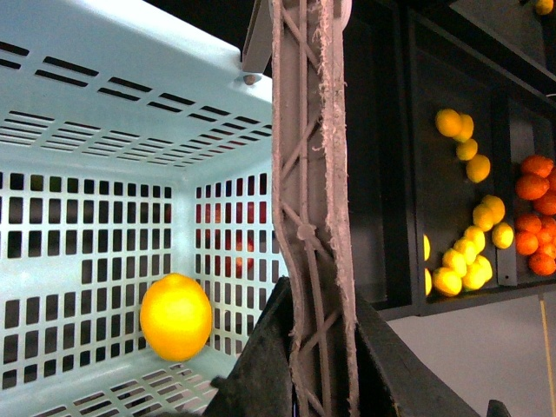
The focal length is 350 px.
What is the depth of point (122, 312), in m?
0.330
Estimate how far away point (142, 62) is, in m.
0.161
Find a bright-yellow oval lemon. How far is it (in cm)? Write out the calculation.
Pixel: (176, 317)
Edges: (154, 282), (198, 353)
Apparent size = sqrt((198 - 154)**2 + (353 - 282)**2) = 84 px
Real size ~ 7.8 cm
Distance = focal length * real size / apparent size = 350 * 7.8 / 84 = 32.5 cm
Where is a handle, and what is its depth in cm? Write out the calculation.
Pixel: (307, 175)
Edges: (272, 209), (347, 207)
Apparent size = sqrt((347 - 272)**2 + (209 - 207)**2) = 75 px
Real size ~ 1.6 cm
Distance = focal length * real size / apparent size = 350 * 1.6 / 75 = 7.5 cm
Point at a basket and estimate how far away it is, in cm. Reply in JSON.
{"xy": [87, 216], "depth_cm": 31.4}
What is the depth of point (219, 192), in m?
0.345
